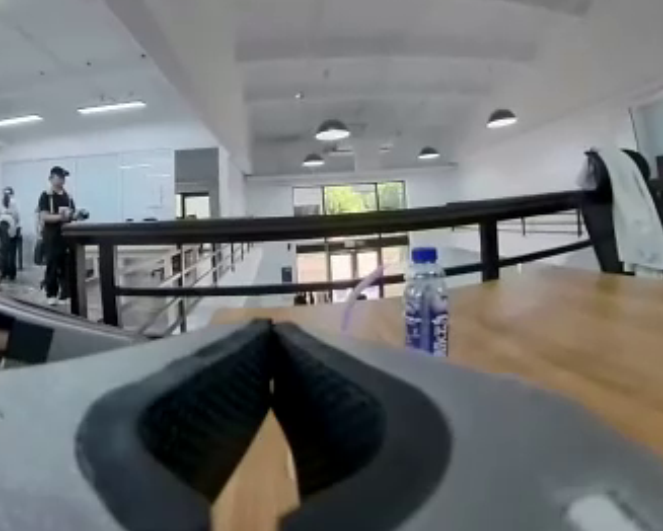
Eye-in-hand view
**Question:** Tell me the distance from the viewpoint to the spot at (499, 47). (in feet) Format: JSON
**Answer:** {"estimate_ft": 14.5}

**Question:** Would you say the spot at (37, 100) sits under 8.7 feet away from the camera? Format: JSON
**Answer:** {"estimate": false}

**Question:** What distance is the spot at (363, 57) from the camera at? (in feet) Format: JSON
**Answer:** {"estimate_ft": 14.1}

**Question:** Tell me the distance from the camera to the spot at (432, 197). (in feet) Format: JSON
**Answer:** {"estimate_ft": 25.0}

**Question:** Which lies at the greater depth: the spot at (440, 193) or the spot at (361, 23)? Format: JSON
**Answer:** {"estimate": "spot at (440, 193)"}

**Question:** What distance separates the spot at (110, 55) from the camera? (in feet) Format: JSON
**Answer:** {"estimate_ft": 10.5}

**Question:** What is the Euclidean distance between the spot at (110, 55) and the spot at (499, 47)? (in feet) Format: JSON
**Answer:** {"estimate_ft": 22.2}

